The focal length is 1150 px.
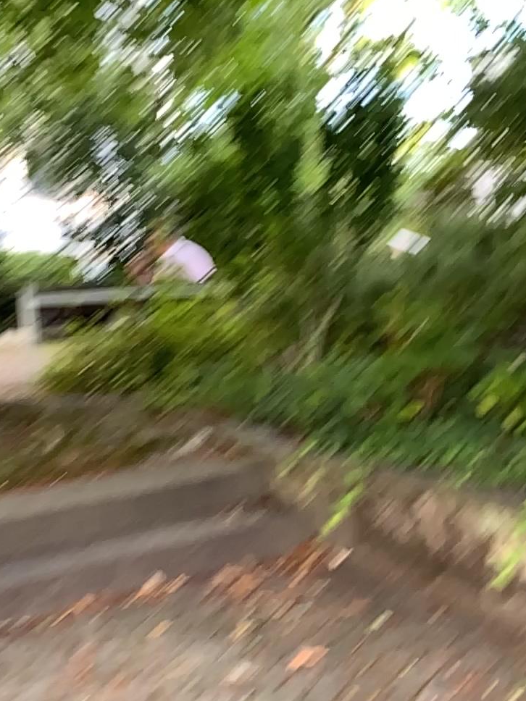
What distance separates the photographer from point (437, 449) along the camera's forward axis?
4.18 meters

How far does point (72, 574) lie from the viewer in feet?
13.3

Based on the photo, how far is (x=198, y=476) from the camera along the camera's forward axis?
4689 millimetres

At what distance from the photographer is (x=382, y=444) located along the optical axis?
4.37m

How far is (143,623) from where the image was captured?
3644 millimetres

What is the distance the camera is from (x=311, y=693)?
303 cm

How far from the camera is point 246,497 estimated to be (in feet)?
15.4

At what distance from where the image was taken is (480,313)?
468 centimetres

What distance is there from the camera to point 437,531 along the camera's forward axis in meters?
4.24
